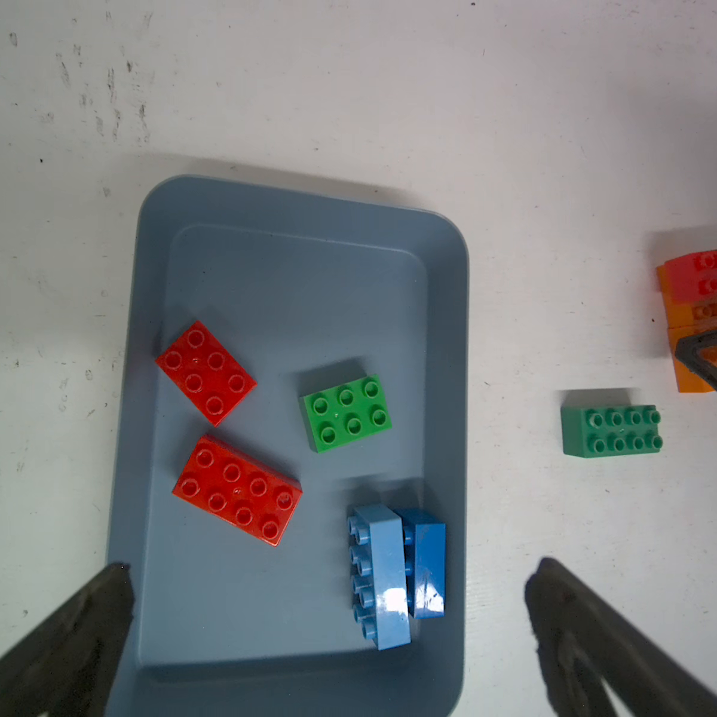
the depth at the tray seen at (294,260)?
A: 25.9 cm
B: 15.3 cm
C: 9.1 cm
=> A
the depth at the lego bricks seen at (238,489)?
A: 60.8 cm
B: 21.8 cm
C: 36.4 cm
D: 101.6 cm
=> B
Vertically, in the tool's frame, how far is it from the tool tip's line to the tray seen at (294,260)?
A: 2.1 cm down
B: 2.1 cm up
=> B
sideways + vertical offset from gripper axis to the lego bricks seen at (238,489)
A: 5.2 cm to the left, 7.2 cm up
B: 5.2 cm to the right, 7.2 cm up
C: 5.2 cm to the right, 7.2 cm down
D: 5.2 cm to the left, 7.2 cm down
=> D
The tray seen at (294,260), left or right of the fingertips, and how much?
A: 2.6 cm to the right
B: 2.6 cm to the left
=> B
